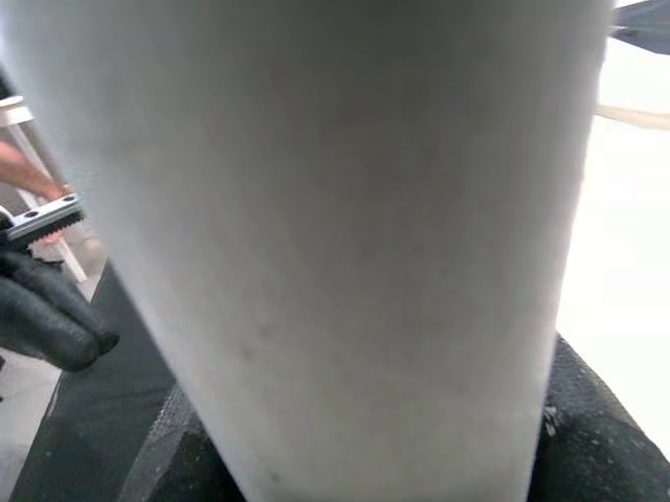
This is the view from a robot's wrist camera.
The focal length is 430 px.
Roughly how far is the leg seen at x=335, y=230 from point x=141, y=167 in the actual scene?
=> Going straight from the leg seen at x=335, y=230 to point x=141, y=167 covers 0.8 inches.
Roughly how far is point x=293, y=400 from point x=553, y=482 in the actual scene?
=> Going straight from point x=293, y=400 to point x=553, y=482 covers 1.6 inches.
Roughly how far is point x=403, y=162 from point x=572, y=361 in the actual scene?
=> Going straight from point x=403, y=162 to point x=572, y=361 covers 1.9 inches.
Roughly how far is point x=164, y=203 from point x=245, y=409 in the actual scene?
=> Going straight from point x=164, y=203 to point x=245, y=409 covers 1.2 inches.
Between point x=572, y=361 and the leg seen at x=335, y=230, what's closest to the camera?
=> Looking at point x=572, y=361 and the leg seen at x=335, y=230, what sits nearer the lens is the leg seen at x=335, y=230.
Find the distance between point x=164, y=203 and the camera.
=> Point x=164, y=203 sits 1.7 inches from the camera.
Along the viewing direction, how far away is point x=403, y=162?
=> Point x=403, y=162 has a depth from the camera of 1.5 inches.
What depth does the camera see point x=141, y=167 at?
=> Measured from the camera, point x=141, y=167 is 1.7 inches away.
